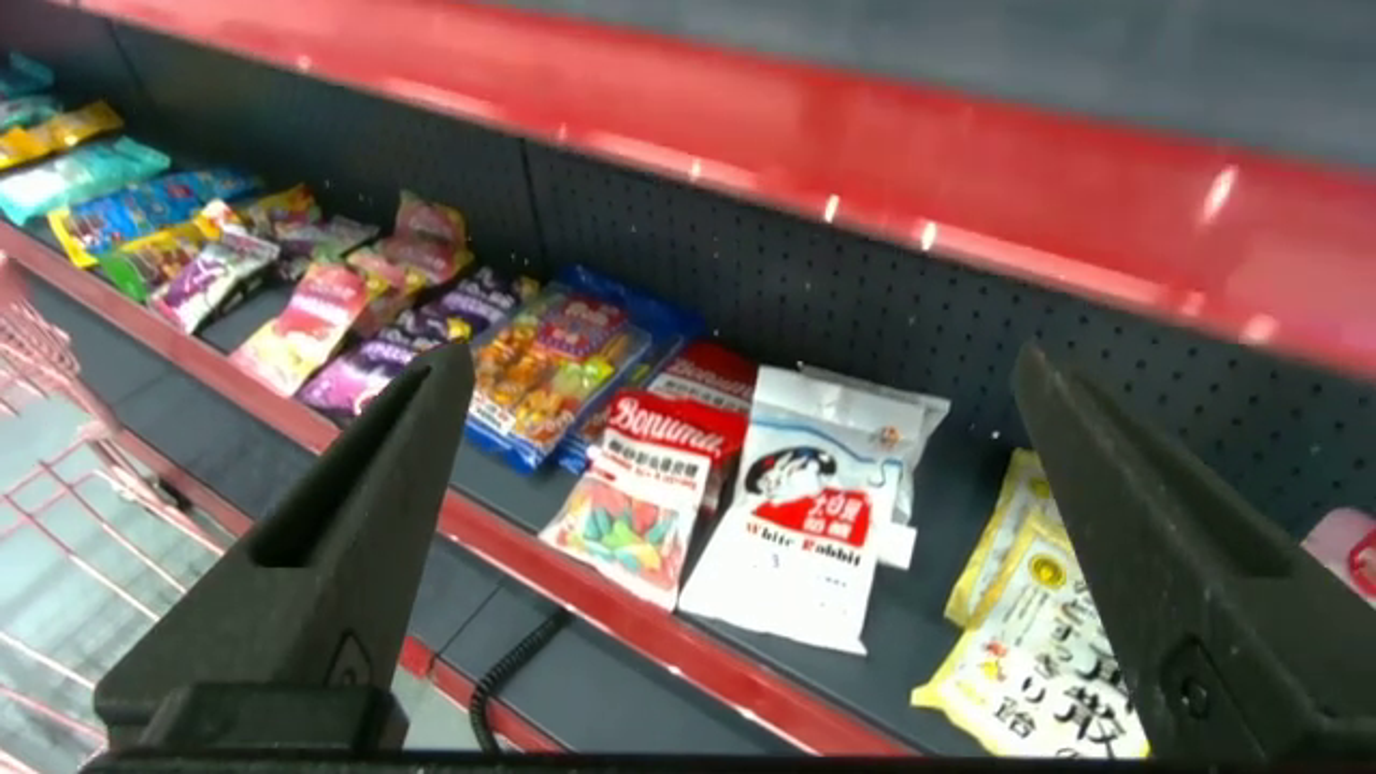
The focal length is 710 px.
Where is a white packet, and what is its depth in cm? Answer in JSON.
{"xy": [781, 581], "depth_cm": 53.7}
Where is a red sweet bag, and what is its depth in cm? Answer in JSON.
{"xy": [667, 452], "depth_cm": 60.0}
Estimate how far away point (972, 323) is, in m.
0.59
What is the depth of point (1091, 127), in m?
0.17
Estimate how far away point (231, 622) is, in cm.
7.0
